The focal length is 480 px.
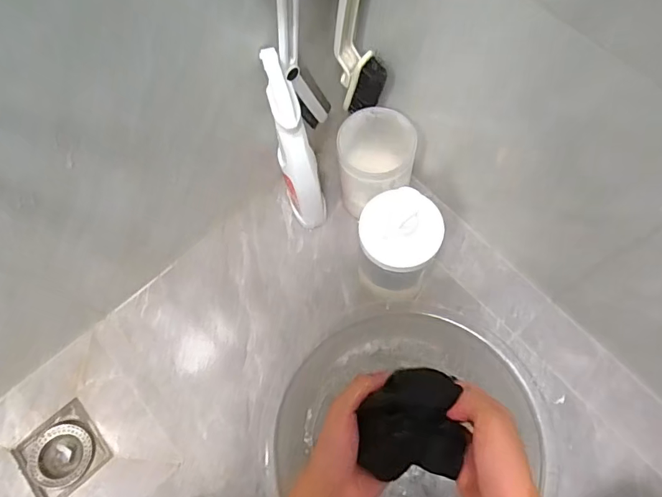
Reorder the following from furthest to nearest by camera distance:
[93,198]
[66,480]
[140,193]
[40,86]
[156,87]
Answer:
[66,480] > [140,193] > [93,198] > [156,87] > [40,86]

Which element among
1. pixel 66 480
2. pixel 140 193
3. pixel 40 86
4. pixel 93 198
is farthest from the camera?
pixel 66 480

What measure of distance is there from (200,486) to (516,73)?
1.910 ft

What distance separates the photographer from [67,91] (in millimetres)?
397

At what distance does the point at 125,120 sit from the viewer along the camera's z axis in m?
0.457

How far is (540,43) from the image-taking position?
388mm

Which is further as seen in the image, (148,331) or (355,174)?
(148,331)

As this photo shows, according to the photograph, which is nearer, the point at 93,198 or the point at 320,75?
the point at 93,198

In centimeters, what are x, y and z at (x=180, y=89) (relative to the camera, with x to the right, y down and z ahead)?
(-15.0, -15.9, 47.6)

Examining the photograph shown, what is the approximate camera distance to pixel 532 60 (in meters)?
0.408

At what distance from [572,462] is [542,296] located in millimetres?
204

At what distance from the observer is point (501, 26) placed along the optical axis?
414 millimetres

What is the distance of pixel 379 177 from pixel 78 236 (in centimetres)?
35.6

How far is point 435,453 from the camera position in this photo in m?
0.434

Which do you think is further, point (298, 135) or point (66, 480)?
point (66, 480)

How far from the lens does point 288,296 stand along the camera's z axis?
0.675 meters

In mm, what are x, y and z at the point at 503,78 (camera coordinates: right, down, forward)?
(164, -161, 453)

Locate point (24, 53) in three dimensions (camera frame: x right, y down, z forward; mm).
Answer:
(-228, -145, 354)

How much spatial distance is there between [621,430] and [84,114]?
69.1cm

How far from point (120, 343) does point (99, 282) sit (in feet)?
0.311

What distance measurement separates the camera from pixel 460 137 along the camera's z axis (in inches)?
22.40

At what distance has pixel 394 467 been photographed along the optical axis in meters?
0.436

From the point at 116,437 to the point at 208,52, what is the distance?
19.37 inches
